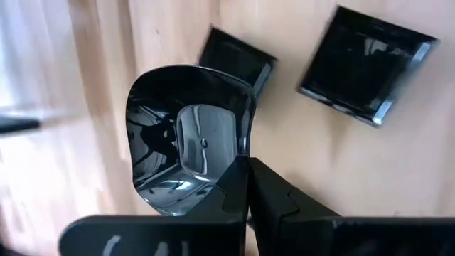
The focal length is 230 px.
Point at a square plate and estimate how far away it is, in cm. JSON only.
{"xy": [372, 52], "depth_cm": 15.5}
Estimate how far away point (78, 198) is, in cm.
33.5
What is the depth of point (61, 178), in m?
0.34
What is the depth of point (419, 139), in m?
0.17
